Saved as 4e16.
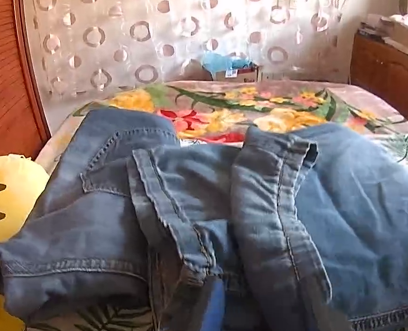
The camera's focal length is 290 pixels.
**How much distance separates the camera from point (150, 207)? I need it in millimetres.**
approx. 222 millimeters

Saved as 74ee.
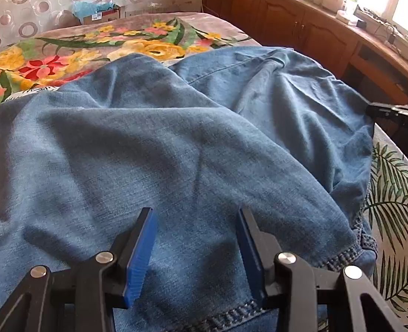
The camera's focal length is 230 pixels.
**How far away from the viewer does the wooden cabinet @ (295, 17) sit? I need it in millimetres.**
approx. 1102 millimeters

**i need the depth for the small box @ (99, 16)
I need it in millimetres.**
approx. 1222 millimeters

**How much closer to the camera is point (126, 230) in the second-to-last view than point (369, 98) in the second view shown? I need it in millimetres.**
838 millimeters

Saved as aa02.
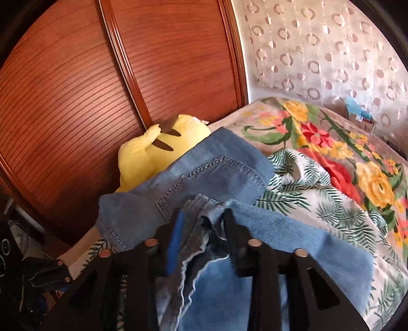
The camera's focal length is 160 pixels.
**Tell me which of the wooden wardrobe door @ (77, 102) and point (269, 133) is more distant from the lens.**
point (269, 133)

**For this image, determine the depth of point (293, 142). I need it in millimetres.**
approx. 649 millimeters

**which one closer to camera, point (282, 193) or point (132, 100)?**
point (282, 193)

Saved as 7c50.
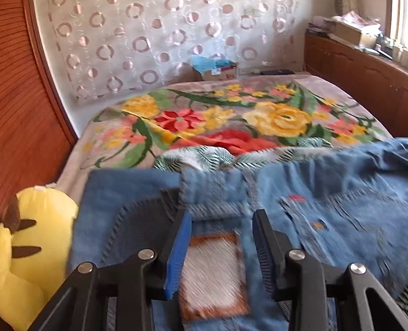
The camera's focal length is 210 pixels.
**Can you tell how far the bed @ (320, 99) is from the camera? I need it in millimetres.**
approx. 935 millimeters

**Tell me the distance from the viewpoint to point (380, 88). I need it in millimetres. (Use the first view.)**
approx. 1698 millimeters

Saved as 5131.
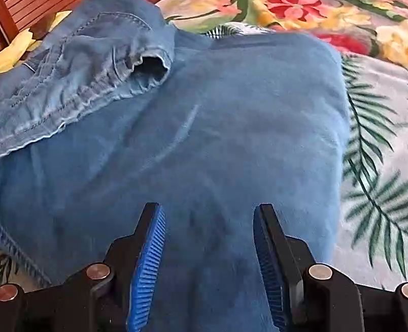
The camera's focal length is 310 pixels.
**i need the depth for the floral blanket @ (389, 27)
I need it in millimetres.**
approx. 732 millimeters

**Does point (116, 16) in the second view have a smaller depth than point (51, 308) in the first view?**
no

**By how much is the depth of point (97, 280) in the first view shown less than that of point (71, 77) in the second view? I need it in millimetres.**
477 millimeters

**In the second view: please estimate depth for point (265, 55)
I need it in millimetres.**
approx. 322 millimeters

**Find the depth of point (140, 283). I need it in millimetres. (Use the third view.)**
approx. 50 millimeters

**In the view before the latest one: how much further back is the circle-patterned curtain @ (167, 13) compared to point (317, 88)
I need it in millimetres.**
approx. 281 millimeters

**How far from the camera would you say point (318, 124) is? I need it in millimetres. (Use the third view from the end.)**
approx. 716 millimeters

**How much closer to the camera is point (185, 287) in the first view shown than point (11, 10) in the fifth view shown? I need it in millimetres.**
488 millimeters

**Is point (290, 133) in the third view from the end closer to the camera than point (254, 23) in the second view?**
yes

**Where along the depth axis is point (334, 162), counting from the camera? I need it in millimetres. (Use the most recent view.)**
approx. 168 millimeters

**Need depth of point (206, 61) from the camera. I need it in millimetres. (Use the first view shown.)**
approx. 1885 millimeters

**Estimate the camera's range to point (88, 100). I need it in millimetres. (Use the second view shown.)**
approx. 175 millimeters

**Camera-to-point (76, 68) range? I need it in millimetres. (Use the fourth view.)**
approx. 1404 millimeters

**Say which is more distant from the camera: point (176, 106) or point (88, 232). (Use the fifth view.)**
point (176, 106)

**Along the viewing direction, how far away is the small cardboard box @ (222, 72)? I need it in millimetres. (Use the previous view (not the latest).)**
approx. 1524 millimeters

